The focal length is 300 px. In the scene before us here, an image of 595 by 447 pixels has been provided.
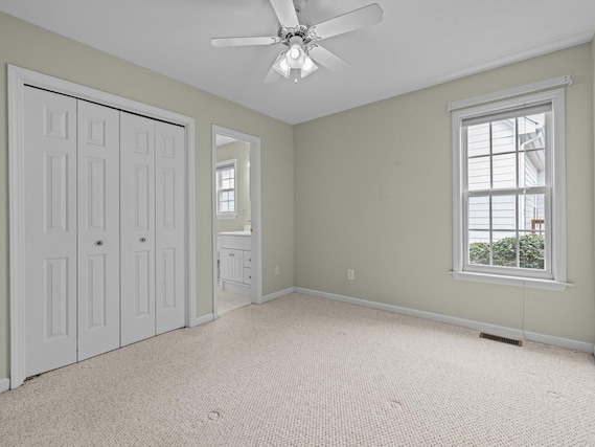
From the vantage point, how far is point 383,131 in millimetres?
3583

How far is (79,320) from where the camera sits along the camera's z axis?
227cm

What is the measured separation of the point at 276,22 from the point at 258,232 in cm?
239

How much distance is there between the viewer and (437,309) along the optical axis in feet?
10.7

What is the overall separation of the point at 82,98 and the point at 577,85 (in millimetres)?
3976

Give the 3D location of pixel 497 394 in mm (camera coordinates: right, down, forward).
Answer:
(1254, 1075, 1949)

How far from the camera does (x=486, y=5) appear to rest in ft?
6.77

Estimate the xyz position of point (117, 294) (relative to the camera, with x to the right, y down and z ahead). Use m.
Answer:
(-1.55, 0.61, 2.51)

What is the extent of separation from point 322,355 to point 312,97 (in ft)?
8.92

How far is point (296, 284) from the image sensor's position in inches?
176

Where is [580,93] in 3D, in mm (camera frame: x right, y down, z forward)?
(2271, -1043, 2517)

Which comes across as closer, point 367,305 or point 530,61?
point 530,61

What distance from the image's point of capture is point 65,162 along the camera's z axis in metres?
2.19

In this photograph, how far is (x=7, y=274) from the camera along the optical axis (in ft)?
6.23

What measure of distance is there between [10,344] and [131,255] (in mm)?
966

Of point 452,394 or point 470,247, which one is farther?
point 470,247

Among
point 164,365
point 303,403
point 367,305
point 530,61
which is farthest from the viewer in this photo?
point 367,305

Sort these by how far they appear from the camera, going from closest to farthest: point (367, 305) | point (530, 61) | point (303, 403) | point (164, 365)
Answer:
point (303, 403)
point (164, 365)
point (530, 61)
point (367, 305)

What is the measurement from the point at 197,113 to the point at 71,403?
104 inches

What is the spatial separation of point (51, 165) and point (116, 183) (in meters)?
0.46

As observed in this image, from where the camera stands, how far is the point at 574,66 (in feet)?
8.35

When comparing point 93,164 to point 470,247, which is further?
point 470,247

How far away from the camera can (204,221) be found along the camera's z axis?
3.18m
